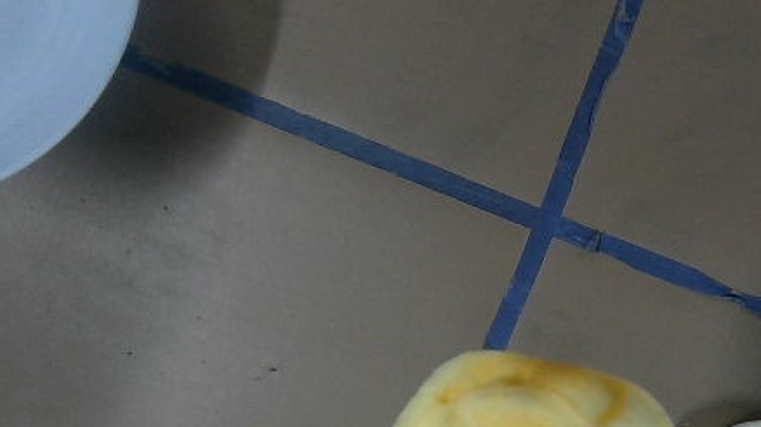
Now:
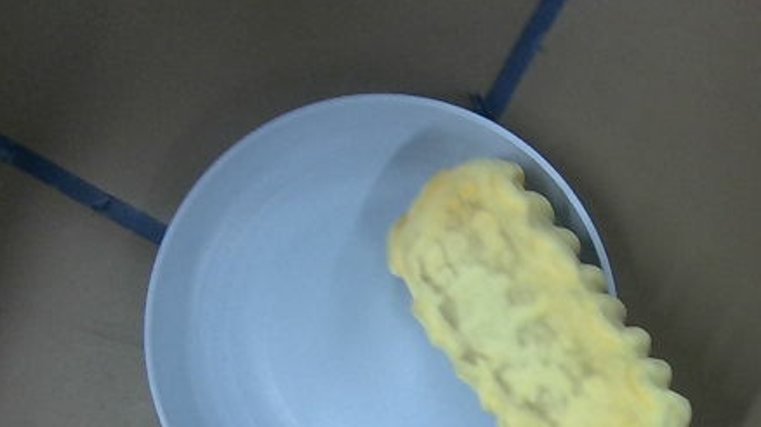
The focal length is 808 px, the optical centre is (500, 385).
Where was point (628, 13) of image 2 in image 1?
out of view
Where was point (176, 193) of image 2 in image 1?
out of view
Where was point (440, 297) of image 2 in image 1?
out of view
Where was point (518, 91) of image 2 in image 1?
out of view
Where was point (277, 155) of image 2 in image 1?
out of view
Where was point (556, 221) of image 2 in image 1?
out of view
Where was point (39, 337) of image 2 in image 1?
out of view
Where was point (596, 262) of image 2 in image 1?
out of view
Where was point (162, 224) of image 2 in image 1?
out of view
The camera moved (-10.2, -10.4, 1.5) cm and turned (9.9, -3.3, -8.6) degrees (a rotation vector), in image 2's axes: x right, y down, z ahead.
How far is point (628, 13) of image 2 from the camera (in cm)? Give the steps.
Match in image 1: out of view, so can't triangulate
Depth ≈ 34.3 cm
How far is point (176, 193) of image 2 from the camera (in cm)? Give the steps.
Match in image 1: out of view, so can't triangulate
Depth ≈ 36.5 cm
